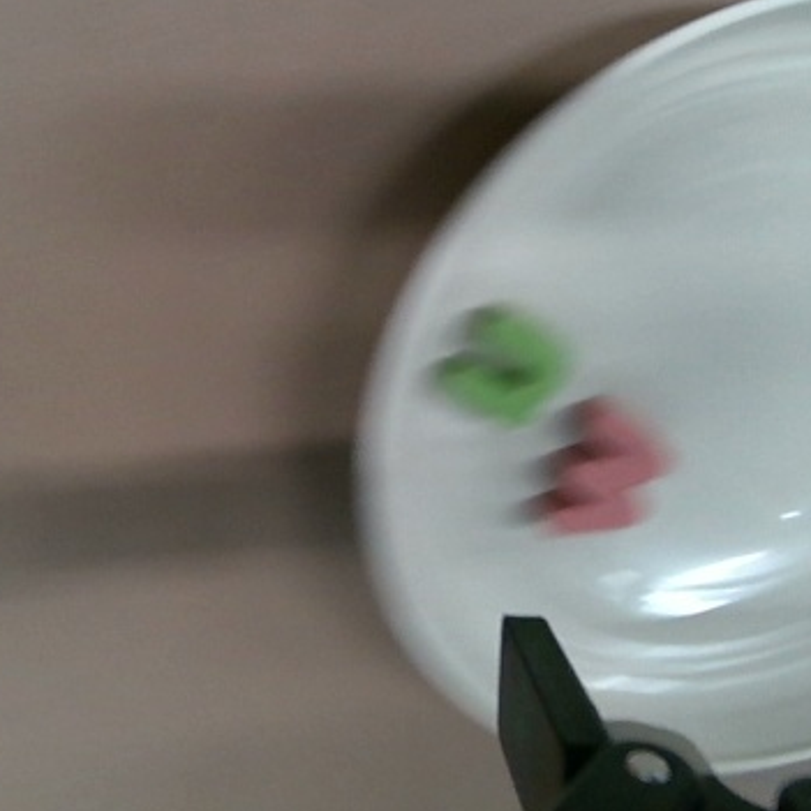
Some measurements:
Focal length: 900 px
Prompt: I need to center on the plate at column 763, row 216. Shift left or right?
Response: The plate at column 763, row 216 lies to the gripper's right.

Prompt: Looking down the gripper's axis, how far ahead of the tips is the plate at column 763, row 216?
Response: In the pointing direction, the distance still to close between the jaws and the plate at column 763, row 216 is 4.6cm.

